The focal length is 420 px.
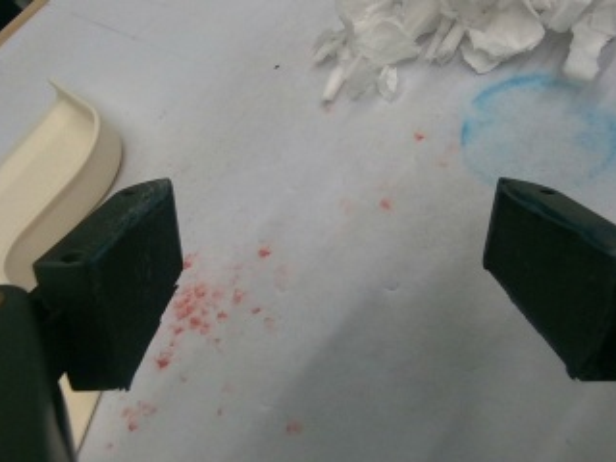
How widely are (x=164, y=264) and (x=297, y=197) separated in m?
0.07

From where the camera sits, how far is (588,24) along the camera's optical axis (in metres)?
0.14

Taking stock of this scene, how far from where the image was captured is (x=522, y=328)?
109 millimetres

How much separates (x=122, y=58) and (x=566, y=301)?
0.27 meters

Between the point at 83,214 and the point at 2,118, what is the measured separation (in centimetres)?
14.5

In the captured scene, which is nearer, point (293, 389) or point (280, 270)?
point (293, 389)

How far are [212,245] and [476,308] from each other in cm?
9.5

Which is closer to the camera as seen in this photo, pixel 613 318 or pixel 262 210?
pixel 613 318

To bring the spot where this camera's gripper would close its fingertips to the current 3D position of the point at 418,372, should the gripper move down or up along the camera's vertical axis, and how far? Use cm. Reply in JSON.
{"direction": "down", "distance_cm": 4.3}

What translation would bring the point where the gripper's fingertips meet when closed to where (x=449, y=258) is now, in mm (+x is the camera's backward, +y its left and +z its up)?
(-17, -37, -13)

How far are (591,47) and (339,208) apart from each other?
0.321 feet

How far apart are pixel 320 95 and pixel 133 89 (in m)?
0.12

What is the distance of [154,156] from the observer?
7.77 inches

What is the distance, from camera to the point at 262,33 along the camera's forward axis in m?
0.21

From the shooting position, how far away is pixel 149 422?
134mm

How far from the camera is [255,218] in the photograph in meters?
0.16

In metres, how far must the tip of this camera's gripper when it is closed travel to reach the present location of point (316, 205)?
0.04

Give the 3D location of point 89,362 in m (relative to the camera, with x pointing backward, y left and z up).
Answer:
(-0.074, 0.039, -0.023)

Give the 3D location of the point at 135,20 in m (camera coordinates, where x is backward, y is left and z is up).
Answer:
(-0.273, 0.113, 0.138)

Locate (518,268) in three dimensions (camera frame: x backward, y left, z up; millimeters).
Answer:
(-90, -46, -8)

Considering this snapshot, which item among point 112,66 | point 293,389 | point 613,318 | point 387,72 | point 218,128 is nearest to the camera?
point 613,318

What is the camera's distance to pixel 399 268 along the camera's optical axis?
0.13 m

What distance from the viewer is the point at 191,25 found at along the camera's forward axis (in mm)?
243

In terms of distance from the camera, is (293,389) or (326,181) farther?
(326,181)

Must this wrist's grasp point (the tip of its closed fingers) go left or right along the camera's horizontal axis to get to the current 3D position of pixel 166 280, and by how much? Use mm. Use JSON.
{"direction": "left", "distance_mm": 39}

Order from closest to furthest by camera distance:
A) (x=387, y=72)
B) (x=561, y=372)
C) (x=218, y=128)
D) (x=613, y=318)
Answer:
(x=613, y=318)
(x=561, y=372)
(x=387, y=72)
(x=218, y=128)

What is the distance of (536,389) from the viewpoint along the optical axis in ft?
0.33
